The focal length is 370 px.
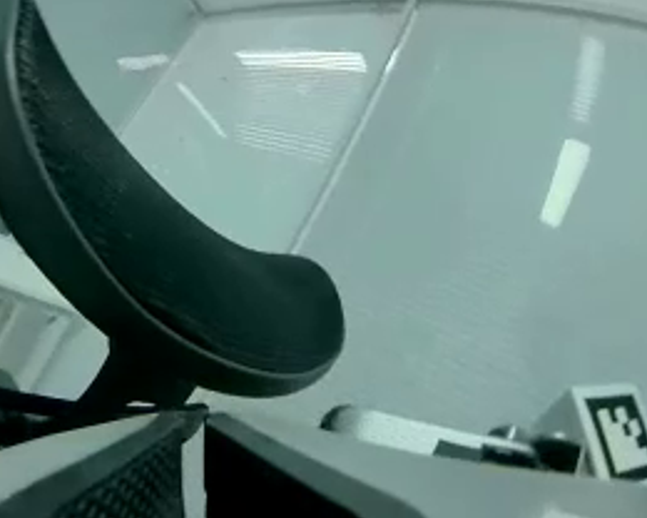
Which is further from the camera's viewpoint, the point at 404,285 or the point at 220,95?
the point at 220,95

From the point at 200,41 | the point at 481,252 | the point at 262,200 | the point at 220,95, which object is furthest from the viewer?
the point at 200,41

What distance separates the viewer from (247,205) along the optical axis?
4.145 ft

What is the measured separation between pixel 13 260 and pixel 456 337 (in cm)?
154.1

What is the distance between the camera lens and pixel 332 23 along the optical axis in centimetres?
150.7

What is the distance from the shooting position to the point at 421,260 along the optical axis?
1.042 metres

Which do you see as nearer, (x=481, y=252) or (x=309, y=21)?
(x=481, y=252)

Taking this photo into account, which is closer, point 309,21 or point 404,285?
point 404,285

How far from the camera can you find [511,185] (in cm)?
104.4

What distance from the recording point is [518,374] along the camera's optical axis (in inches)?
34.64

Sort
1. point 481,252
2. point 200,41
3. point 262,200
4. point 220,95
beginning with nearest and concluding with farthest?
point 481,252 → point 262,200 → point 220,95 → point 200,41

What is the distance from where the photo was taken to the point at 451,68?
4.071 feet

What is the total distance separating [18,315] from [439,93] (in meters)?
2.017

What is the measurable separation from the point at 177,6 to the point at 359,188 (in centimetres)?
157.0

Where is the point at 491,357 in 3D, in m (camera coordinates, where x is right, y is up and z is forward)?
(0.404, -0.230, 0.911)

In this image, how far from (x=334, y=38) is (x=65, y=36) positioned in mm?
1221

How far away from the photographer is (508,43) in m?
1.214

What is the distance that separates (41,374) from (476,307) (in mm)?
1560

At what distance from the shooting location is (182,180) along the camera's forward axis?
1403 millimetres

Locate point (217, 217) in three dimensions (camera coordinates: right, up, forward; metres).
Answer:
(-0.365, 0.145, 1.279)

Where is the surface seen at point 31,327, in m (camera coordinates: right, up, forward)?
(-1.170, -0.312, 1.216)

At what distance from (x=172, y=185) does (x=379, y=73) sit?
35.62 inches

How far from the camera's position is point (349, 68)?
137.4cm
